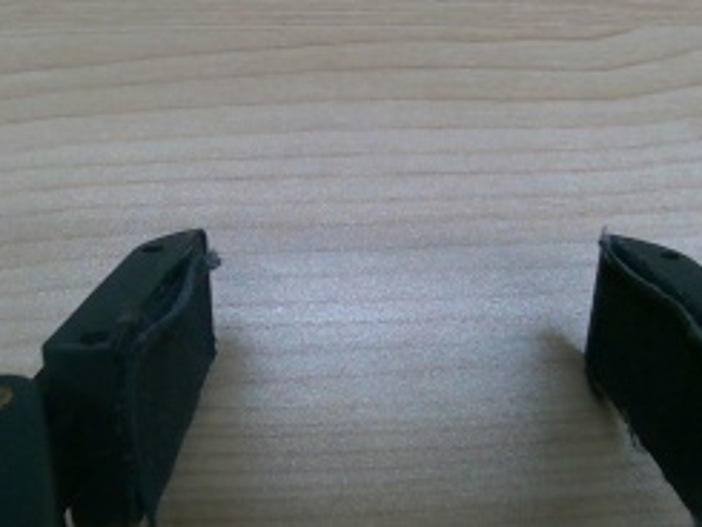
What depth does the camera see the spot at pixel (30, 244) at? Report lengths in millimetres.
115 mm.

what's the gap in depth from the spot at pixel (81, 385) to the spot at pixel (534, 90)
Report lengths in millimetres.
72 mm.

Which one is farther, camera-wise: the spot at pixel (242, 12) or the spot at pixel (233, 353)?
The spot at pixel (242, 12).

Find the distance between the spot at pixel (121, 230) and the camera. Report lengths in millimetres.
117 mm.

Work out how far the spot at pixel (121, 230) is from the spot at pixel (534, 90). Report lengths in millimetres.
92 mm.

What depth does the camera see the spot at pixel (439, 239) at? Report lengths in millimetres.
118 mm.

